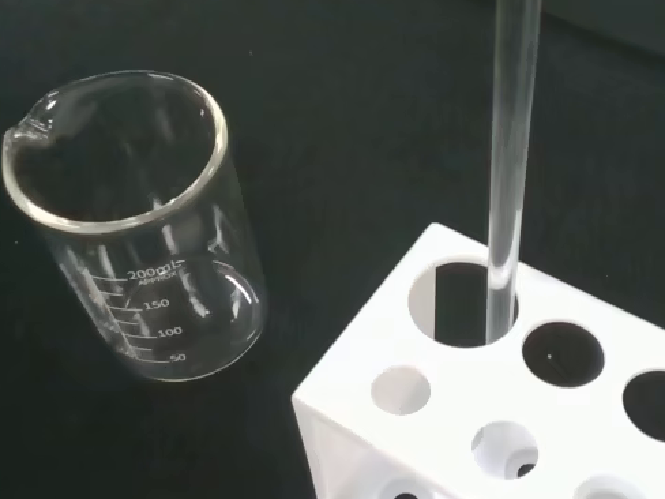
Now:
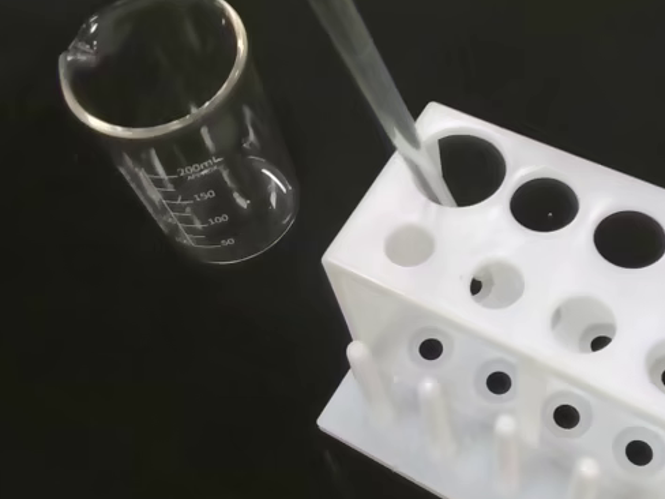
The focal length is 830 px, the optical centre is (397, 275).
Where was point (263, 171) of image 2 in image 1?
[228, 278]
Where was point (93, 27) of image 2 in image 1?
[50, 104]
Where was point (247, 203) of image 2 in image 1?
[206, 313]
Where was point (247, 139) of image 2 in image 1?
[213, 242]
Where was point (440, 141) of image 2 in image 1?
[440, 268]
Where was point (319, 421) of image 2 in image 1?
out of view
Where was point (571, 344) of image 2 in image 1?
out of view
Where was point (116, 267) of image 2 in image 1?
[43, 377]
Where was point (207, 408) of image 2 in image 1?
out of view
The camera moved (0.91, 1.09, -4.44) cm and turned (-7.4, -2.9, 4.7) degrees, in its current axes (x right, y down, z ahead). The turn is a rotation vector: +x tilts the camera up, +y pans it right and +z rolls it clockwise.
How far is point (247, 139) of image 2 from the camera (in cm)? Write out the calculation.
Same point in image 1: (213, 242)
Lens distortion: small
Corrected for the turn = (213, 242) rotated by (7.4, 2.9, -4.7) degrees = (248, 148)
Parallax in y = 148 - 139 = 9 px, too small to triangulate
Depth by eye: about 31.8 cm
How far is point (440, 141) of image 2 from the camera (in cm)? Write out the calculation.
Same point in image 1: (440, 268)
Lens distortion: small
Corrected for the turn = (440, 268) rotated by (7.4, 2.9, -4.7) degrees = (478, 155)
Parallax in x = 478 - 440 = 38 px
Pixels from centre = 478 - 397 = 81 px
Depth = (focal length * move right - pixels from centre * move ahead) / parallax = (830 * 0.91 - 81 * (-4.44)) / 38 = (755.3 - (-359.64)) / 38 = 1114.94 / 38 = 29.3 cm
